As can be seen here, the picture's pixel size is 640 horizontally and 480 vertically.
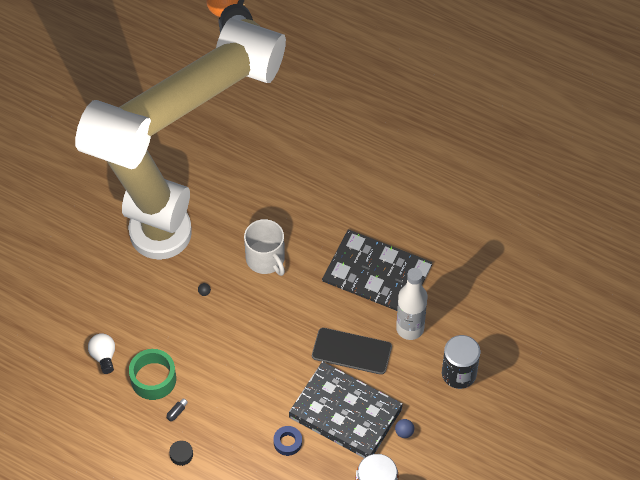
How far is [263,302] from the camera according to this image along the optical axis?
12.976ft

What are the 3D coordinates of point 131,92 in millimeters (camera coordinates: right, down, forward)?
(-436, -341, 4238)

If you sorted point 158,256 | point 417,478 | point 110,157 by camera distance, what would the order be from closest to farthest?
point 110,157 → point 417,478 → point 158,256

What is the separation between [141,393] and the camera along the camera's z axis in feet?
12.538

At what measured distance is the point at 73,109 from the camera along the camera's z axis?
13.824 feet

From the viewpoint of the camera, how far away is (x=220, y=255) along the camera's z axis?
4.015 metres

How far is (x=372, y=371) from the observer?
386.2 centimetres

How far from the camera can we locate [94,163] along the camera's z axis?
13.576 feet

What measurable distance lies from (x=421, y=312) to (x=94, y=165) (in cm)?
85.0

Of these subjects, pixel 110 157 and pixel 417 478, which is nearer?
pixel 110 157

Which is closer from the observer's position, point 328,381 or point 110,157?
point 110,157

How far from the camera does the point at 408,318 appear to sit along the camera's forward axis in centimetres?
382.7

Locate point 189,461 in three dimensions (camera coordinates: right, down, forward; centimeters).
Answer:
(-26.8, 45.4, 375.9)

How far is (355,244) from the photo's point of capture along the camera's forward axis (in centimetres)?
401.7

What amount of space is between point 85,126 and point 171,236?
22.72 inches

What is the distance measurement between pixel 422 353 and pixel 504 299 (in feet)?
0.732

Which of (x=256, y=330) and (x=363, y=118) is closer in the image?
(x=256, y=330)

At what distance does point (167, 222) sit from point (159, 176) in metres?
0.151

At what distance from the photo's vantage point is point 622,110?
421.1 centimetres

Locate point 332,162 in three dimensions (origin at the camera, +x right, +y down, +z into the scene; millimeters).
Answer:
(28, -175, 4139)

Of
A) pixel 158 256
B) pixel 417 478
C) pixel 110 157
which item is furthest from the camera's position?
pixel 158 256

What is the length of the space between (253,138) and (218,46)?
1.740ft

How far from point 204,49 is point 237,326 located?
29.19 inches
